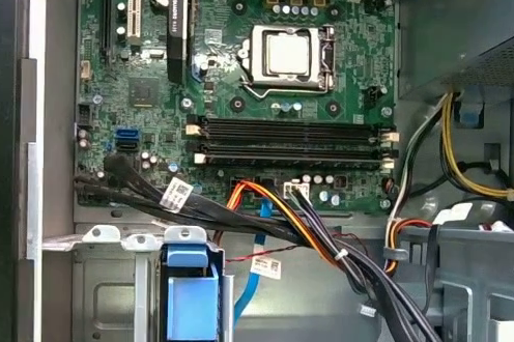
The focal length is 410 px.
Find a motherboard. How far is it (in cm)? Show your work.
Location: (226, 77)
Endpoints: (78, 91), (394, 91)
Apparent size = 394 - 78 = 316 px
Actual size ≈ 24.4 cm
Depth = focal length · actual size / apparent size = 410 · 24.4 / 316 = 31.7 cm
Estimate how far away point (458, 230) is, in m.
0.240
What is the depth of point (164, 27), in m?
0.306
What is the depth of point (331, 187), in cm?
31.6
